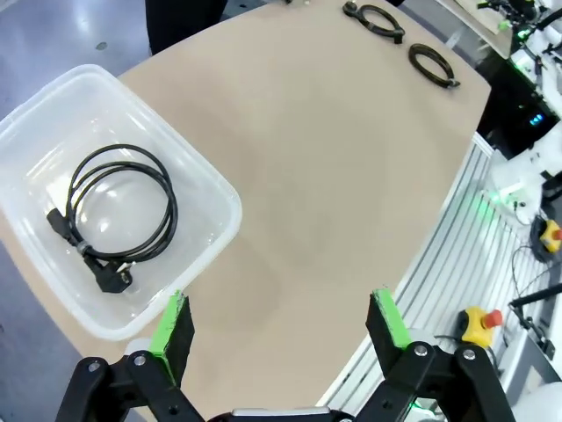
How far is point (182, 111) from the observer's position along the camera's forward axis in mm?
491

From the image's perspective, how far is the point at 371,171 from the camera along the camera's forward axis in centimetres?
53.4

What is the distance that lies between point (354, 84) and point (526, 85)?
1412 mm

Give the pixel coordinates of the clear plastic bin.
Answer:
(221,200)

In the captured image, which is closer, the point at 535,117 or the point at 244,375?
the point at 244,375

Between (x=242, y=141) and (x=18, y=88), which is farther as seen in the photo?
(x=18, y=88)

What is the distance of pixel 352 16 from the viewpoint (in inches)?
28.52

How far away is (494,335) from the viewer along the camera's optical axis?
643 mm

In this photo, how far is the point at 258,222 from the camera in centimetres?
44.9

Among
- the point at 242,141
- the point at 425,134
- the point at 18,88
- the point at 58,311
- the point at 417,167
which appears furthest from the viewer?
the point at 18,88

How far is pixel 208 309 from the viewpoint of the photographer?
389mm

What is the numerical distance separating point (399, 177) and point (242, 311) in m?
0.361

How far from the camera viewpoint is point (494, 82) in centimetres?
141.0

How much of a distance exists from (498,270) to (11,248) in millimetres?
1057

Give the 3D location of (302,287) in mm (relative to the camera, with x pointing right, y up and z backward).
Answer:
(31, -95, -430)

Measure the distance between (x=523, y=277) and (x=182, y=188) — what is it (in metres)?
0.939

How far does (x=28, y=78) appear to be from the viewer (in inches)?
55.00

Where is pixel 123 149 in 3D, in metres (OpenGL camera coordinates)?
(-0.233, 0.100, -0.429)
